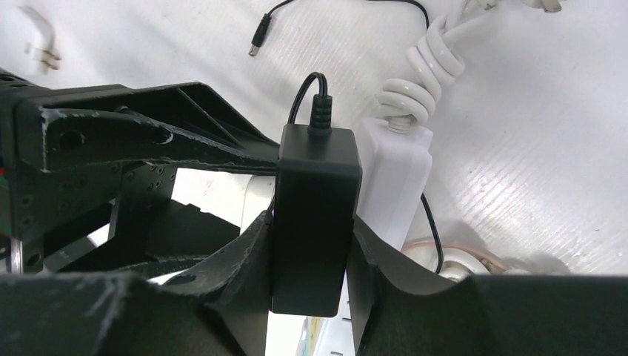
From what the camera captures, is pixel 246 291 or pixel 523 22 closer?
pixel 246 291

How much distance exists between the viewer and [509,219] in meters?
0.222

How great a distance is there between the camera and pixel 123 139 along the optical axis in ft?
0.416

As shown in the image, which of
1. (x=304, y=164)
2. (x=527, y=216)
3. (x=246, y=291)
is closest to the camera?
(x=246, y=291)

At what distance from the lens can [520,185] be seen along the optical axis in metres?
0.215

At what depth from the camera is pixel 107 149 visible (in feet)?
0.410

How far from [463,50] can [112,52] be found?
33.6 cm

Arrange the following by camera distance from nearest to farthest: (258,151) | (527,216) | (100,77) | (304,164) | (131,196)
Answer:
(304,164), (258,151), (131,196), (527,216), (100,77)

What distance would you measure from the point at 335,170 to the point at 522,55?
0.169 m

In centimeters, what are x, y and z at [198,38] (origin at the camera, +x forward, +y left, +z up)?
(28.7, 10.5, 12.3)

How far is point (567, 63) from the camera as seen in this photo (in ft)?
0.630

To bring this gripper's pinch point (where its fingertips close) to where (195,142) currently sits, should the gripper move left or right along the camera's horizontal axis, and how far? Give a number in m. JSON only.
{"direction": "left", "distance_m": 0.052}

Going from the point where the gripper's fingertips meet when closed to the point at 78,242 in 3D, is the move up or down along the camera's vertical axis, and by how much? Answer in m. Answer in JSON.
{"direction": "down", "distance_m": 0.020}

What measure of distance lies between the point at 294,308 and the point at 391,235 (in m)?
0.079

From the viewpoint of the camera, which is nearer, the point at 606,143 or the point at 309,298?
the point at 309,298

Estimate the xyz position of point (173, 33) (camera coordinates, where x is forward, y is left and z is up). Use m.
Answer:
(0.296, 0.133, 0.132)

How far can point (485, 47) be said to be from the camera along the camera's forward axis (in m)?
0.206

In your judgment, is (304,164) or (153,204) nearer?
(304,164)

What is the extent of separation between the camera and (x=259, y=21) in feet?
0.858

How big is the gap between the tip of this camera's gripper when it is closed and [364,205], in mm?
43

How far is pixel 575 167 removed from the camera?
0.661 ft

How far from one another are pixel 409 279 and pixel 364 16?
0.212 meters

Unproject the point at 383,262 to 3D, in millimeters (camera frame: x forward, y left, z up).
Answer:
(85, -18, -24)

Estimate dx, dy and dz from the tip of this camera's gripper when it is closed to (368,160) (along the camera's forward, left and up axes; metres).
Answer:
(0.028, -0.031, 0.026)

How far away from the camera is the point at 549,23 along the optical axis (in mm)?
191

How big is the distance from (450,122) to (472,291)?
20.9 cm
